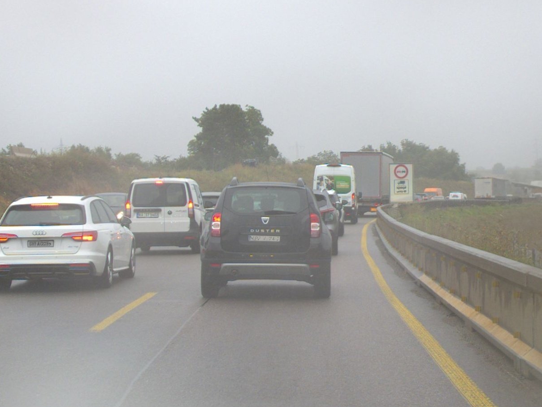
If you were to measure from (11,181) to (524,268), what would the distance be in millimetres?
9983

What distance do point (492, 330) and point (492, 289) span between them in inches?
15.2

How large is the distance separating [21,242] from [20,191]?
0.73 metres

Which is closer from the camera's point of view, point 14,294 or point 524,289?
point 524,289

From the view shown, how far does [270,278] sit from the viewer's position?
67.1 feet

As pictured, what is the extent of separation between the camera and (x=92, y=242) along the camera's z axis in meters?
22.1

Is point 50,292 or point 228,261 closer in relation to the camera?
point 228,261

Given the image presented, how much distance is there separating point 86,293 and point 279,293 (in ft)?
10.6

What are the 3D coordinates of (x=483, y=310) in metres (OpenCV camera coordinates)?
(2.12, 1.06, 15.29)

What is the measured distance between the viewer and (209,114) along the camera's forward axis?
20.3 meters

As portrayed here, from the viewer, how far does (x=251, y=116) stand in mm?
20439

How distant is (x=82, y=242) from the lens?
22.1 metres

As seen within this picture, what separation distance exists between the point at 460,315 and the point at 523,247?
0.85 meters

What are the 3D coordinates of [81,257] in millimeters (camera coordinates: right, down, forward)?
(-2713, 767, 22054)

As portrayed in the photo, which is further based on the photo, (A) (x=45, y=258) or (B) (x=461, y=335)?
(A) (x=45, y=258)

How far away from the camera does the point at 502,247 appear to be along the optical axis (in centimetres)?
1426

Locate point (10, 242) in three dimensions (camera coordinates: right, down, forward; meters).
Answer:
(-3.73, 0.55, 22.06)

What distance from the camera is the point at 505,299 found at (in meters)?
14.2

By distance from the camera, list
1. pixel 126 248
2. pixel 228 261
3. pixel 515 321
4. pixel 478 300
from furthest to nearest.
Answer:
pixel 126 248, pixel 228 261, pixel 478 300, pixel 515 321

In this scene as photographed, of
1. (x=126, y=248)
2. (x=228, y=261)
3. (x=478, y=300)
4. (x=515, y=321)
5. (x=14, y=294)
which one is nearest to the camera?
(x=515, y=321)

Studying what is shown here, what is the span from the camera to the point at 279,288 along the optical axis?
20.4 m

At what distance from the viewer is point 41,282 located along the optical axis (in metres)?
22.1

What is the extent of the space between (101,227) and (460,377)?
9.11 m
